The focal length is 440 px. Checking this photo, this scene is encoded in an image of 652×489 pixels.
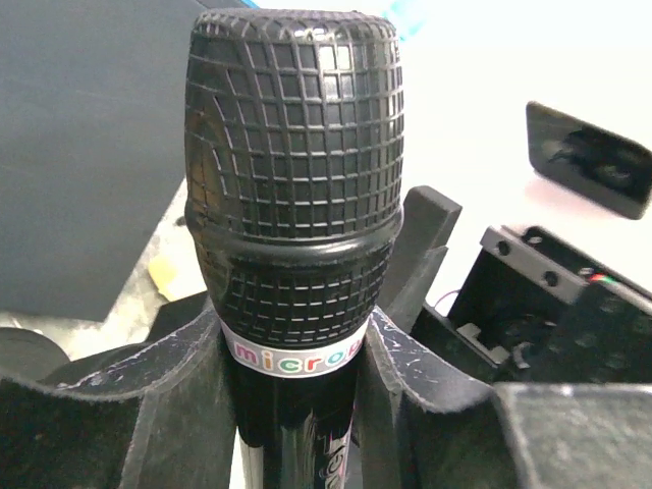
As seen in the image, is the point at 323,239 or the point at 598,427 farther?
the point at 323,239

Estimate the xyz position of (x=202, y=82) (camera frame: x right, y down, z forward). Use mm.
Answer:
(-19, -25, 68)

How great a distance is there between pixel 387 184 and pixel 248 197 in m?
0.025

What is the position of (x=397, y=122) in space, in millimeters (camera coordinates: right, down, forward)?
(12, -21, 76)

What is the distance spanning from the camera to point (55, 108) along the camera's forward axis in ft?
0.888

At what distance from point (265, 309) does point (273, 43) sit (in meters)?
0.046

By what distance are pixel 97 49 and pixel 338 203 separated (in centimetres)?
26.1

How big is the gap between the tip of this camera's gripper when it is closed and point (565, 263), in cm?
9.6

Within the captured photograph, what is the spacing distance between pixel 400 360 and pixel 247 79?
59 millimetres

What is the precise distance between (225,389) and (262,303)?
3.8cm

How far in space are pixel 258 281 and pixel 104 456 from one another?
0.036m

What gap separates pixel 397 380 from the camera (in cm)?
7.7

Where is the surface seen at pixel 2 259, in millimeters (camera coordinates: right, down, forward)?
(-233, 11, 310)

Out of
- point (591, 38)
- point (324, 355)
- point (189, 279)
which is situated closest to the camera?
point (324, 355)

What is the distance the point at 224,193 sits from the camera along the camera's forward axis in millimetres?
72

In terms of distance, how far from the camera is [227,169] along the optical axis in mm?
70

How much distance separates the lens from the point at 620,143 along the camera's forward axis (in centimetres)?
12.4

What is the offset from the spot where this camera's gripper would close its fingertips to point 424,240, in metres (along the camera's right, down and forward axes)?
(0.045, -0.020, 0.017)

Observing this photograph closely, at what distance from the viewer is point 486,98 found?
71.3 centimetres

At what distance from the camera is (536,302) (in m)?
0.171

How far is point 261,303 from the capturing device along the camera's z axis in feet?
0.268

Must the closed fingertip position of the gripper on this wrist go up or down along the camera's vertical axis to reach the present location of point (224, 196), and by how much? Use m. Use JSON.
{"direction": "up", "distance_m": 0.026}

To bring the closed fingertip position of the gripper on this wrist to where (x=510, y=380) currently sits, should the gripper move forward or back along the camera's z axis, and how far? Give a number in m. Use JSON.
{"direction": "forward", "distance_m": 0.024}

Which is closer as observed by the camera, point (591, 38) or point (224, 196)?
point (224, 196)

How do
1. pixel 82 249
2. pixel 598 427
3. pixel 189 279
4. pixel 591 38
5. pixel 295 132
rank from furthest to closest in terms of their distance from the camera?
1. pixel 591 38
2. pixel 189 279
3. pixel 82 249
4. pixel 295 132
5. pixel 598 427

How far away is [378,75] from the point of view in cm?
6.9
